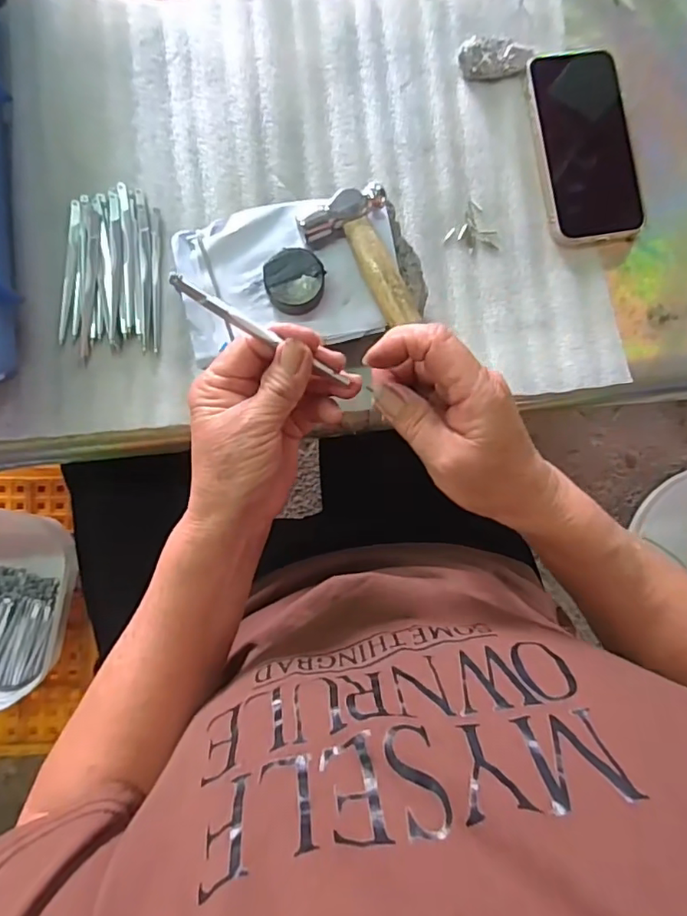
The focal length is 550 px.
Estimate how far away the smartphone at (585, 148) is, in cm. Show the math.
Opposite edges: (566, 53), (601, 241)
Physical size across the line of sight ≈ 14.9 cm
Size in pixels = √((601 − 566)² + (241 − 53)²) = 191 px
Distance from the camera = focal length × physical size ÷ size in pixels = 550 × 14.9 ÷ 191 = 42.9 cm
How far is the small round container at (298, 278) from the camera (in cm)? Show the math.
Opposite edges: (294, 247), (294, 316)
Physical size across the line of sight ≈ 4.5 cm
Size in pixels = 316 − 247 = 69 px
Distance from the camera = focal length × physical size ÷ size in pixels = 550 × 4.5 ÷ 69 = 35.9 cm
